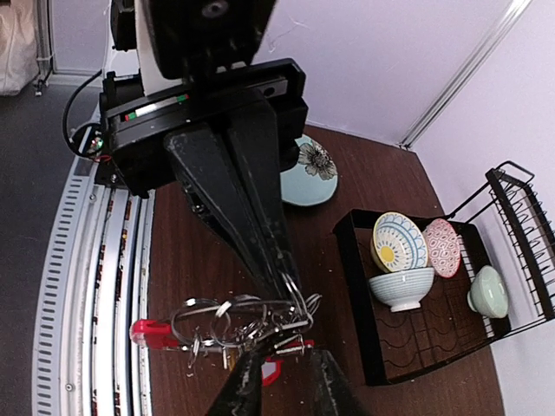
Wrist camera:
### pixel (477, 399) further than 20 cm from cam
True or false?
true

### In terms of distance to the camera, which is greater: pixel (56, 40) or pixel (397, 116)?
I think pixel (397, 116).

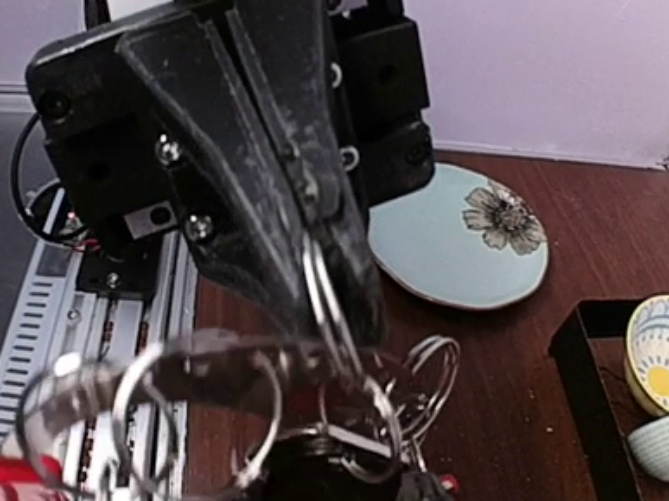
### pixel (445, 2) further than 100 cm from cam
True or false?
false

### In terms of distance to the camera, which is greater: pixel (137, 128) or pixel (656, 242)?
I think pixel (656, 242).

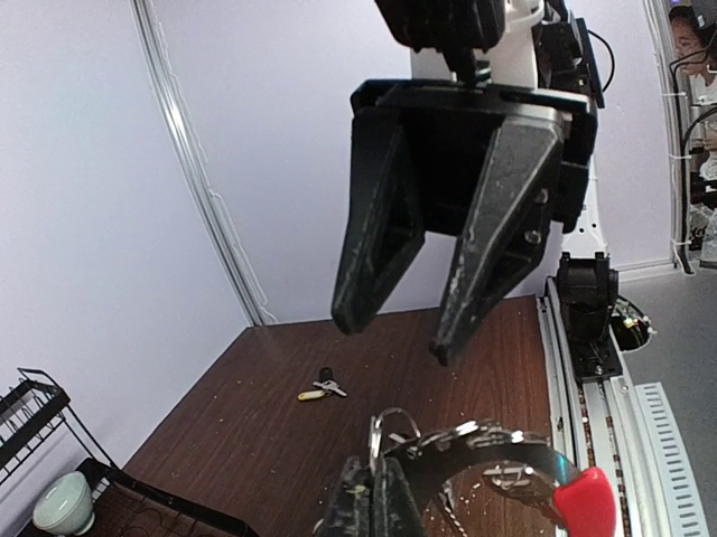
### pixel (672, 122) further than 89 cm from cam
True or false?
false

### In terms of distance to the camera, which is greater: pixel (223, 346) or pixel (233, 449)?
I think pixel (223, 346).

